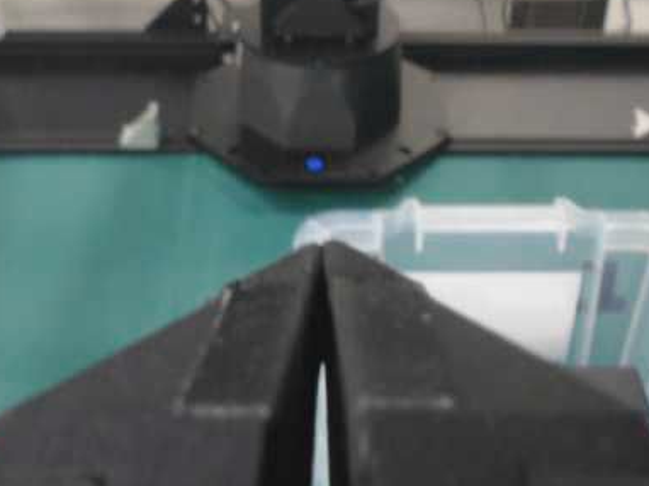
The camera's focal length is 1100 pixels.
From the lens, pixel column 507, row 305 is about 56 centimetres away.
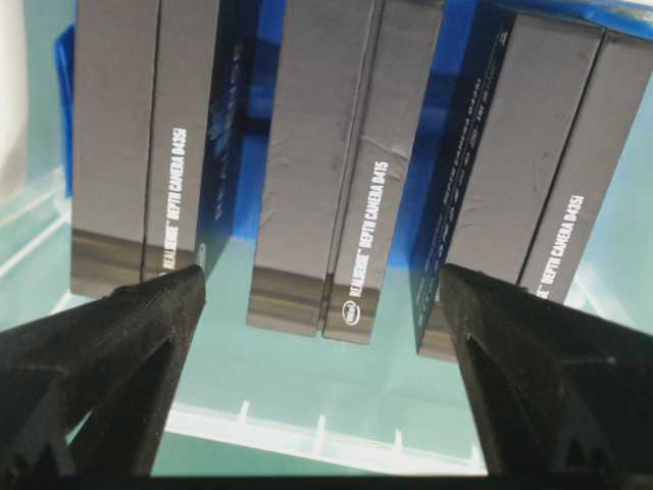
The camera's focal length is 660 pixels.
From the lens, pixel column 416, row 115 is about 24 centimetres away.
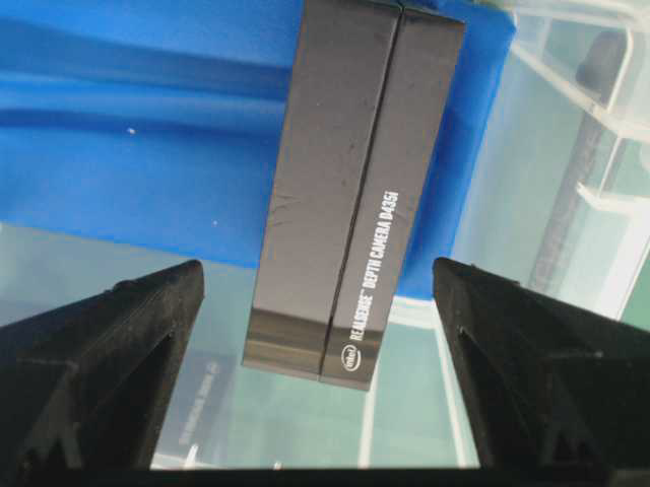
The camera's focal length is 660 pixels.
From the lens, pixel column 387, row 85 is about 22 centimetres away.
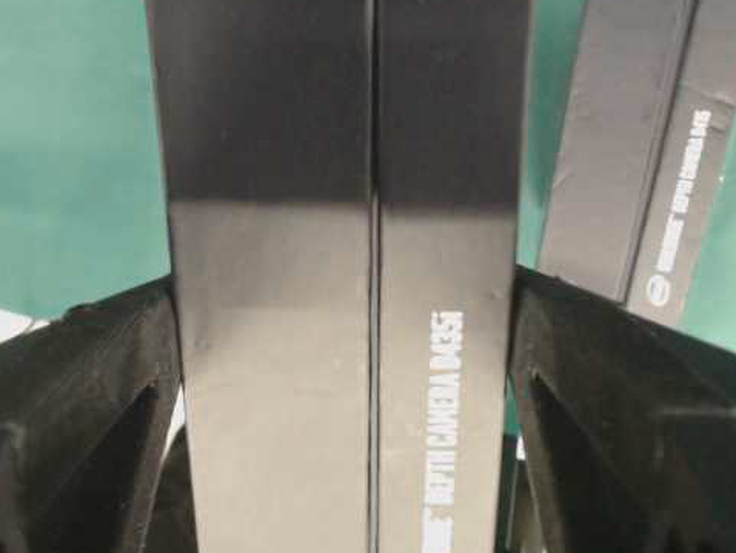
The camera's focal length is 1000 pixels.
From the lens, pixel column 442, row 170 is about 13 centimetres away.
